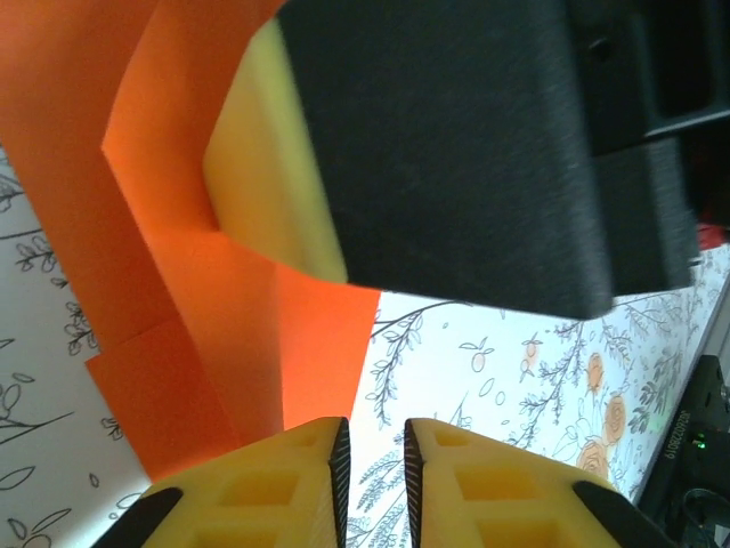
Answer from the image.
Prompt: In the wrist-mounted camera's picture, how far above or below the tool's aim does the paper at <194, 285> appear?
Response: up 30 mm

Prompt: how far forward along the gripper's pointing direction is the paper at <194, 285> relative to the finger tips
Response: around 12 mm

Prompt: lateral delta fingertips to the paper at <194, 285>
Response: left 38 mm

